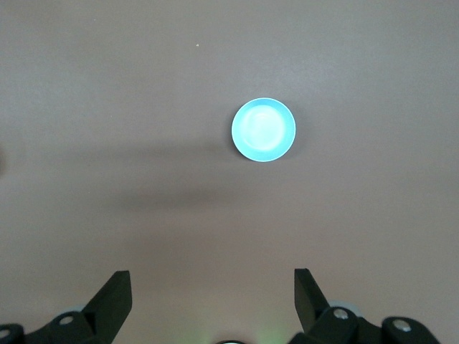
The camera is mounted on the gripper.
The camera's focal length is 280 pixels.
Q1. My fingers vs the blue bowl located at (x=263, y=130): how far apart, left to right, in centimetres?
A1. It's 7.9 centimetres to the right.

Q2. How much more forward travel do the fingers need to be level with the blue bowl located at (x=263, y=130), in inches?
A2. Roughly 16.1 inches.

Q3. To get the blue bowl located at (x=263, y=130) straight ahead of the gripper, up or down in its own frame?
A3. It's up.

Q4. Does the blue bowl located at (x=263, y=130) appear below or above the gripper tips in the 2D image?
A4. In the 2D image, the blue bowl located at (x=263, y=130) is above the gripper tips.

